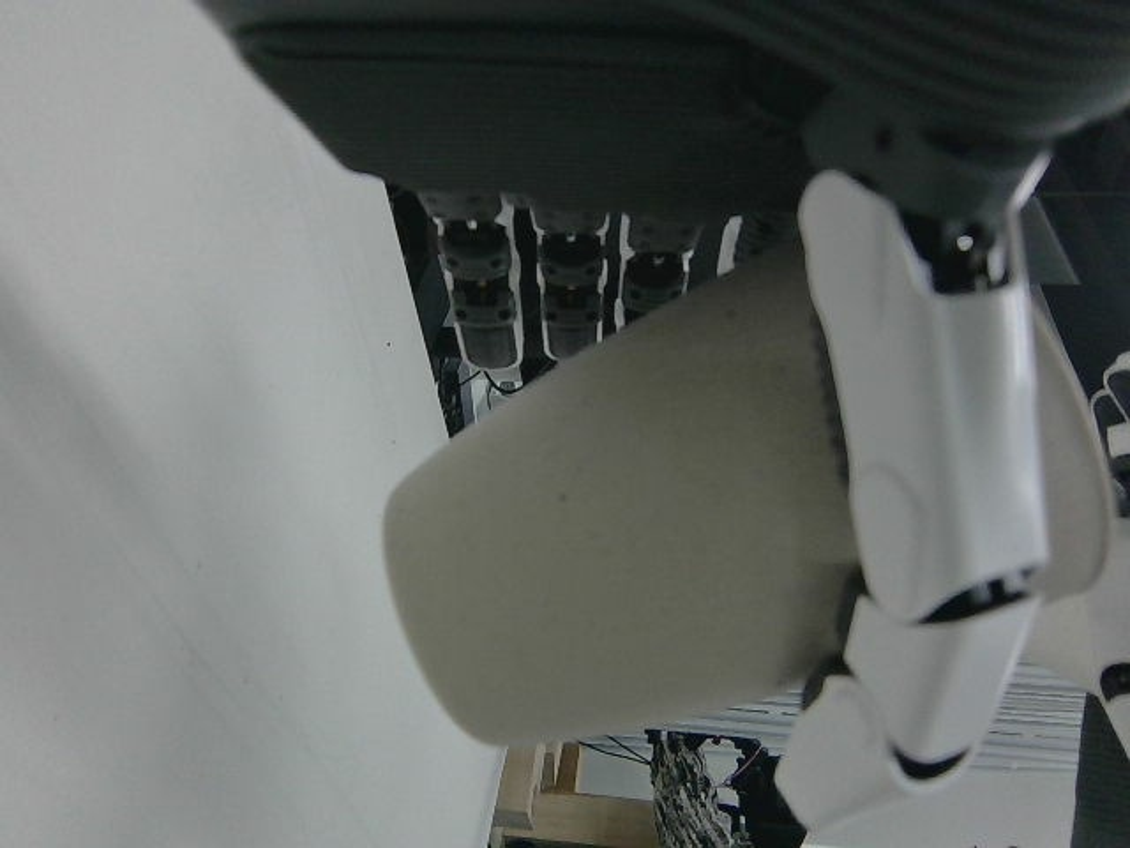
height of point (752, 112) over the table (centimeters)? 26.7 cm
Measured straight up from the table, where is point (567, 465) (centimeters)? 24.5 cm
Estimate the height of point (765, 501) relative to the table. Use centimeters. 27.3 cm
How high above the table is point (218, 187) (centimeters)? 0.0 cm
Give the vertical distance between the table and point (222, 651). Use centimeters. 0.0 cm
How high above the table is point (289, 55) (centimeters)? 22.3 cm
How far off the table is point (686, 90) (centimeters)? 26.1 cm
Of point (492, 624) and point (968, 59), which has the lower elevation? point (492, 624)
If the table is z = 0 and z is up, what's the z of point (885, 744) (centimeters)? 28.6 cm
